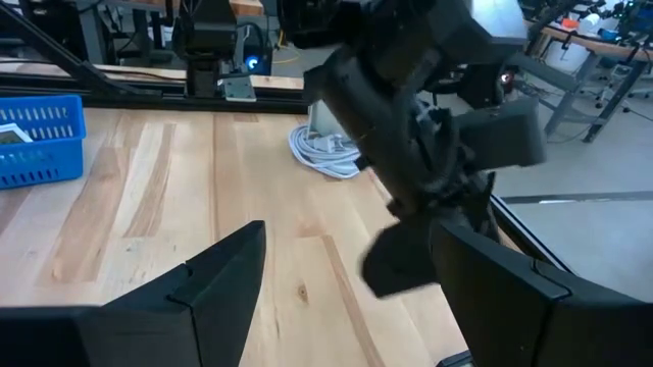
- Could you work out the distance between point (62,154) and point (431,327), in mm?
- roughly 406 mm
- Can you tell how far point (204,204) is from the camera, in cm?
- Estimated at 37.4 cm.
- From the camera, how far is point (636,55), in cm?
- That's 258.2 cm.
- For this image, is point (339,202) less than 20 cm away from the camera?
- No.
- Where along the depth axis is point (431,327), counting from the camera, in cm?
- The depth is 29.7 cm.
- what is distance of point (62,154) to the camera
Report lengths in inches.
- 13.6 in from the camera.
